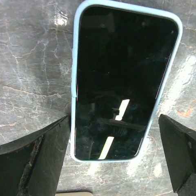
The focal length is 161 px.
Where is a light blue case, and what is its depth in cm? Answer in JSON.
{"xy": [122, 79], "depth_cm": 12.9}
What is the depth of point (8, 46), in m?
0.109
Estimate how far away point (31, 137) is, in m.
0.093
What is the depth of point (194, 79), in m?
0.152
